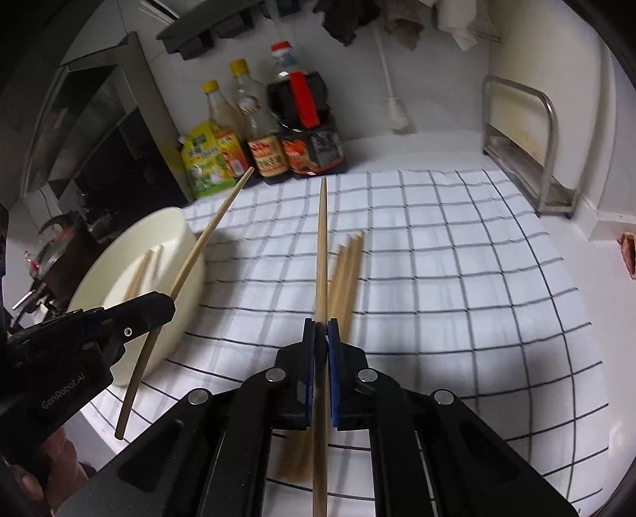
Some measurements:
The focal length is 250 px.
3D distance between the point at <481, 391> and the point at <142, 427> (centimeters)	32
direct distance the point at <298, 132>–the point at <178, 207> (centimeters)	38
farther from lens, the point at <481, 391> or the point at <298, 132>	point at <298, 132>
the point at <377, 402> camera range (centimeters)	7
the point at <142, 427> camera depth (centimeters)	17
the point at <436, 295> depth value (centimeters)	21
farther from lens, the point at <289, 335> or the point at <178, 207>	point at <178, 207>
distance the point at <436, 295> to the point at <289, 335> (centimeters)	14
